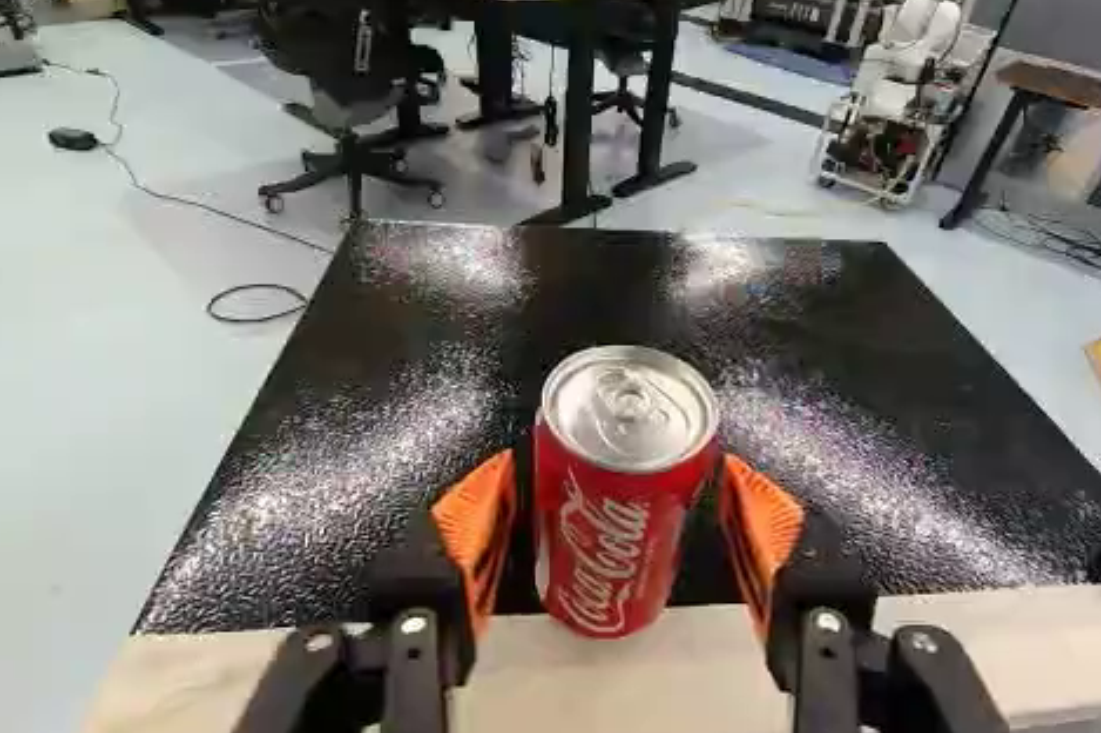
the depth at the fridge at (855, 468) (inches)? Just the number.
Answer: 11.9
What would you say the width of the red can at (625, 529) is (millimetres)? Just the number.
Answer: 52
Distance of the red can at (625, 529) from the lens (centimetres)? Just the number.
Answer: 16.8
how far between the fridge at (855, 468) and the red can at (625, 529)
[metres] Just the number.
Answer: 0.183
